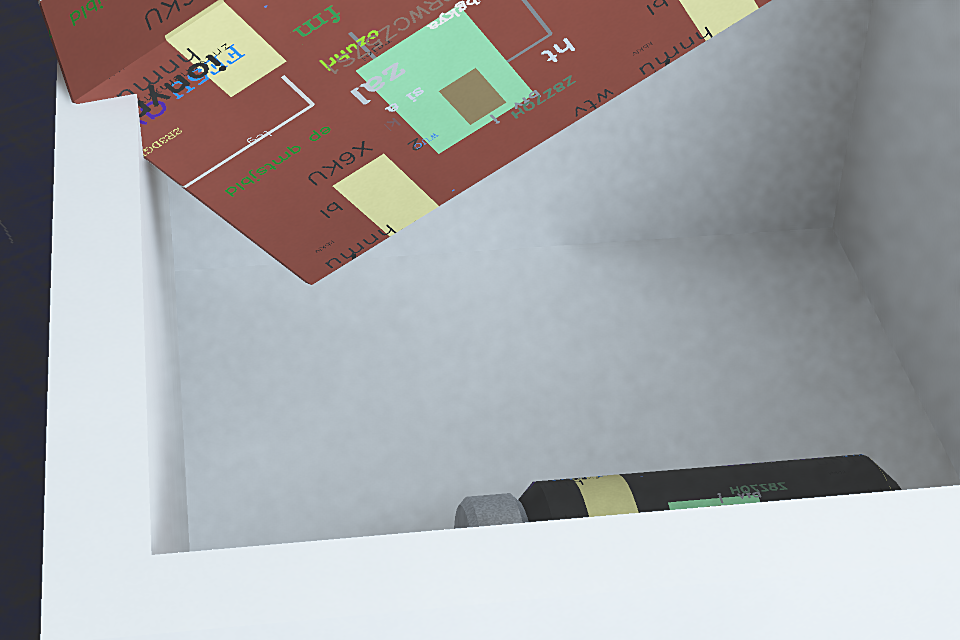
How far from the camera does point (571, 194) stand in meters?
0.665

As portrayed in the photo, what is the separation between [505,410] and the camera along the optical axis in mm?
608

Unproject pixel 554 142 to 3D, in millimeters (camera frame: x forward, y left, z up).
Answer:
(651, -25, 60)

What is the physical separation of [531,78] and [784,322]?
0.289m

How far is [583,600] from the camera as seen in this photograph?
251mm

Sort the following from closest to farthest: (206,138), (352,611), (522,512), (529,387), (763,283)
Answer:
(352,611)
(206,138)
(522,512)
(529,387)
(763,283)

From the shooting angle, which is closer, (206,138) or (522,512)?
(206,138)

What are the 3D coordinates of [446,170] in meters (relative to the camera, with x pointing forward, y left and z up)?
(0.393, 0.007, 0.030)

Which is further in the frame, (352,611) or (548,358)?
(548,358)

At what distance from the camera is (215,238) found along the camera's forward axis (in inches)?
25.74

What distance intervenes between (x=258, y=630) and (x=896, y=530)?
0.283ft

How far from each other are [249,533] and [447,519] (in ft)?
0.190

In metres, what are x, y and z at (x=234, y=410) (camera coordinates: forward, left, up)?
(0.604, 0.076, -0.028)

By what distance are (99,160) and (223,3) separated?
1.35 inches

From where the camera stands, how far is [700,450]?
0.597 metres

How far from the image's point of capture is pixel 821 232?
0.689 meters

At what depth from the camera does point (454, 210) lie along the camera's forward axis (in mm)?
662

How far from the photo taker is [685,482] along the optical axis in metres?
0.496

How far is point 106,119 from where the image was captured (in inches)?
13.16

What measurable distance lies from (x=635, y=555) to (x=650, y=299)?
40.3cm

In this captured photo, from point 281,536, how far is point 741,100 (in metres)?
0.219

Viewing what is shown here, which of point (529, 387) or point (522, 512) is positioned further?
point (529, 387)

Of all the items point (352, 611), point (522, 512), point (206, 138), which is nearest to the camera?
point (352, 611)
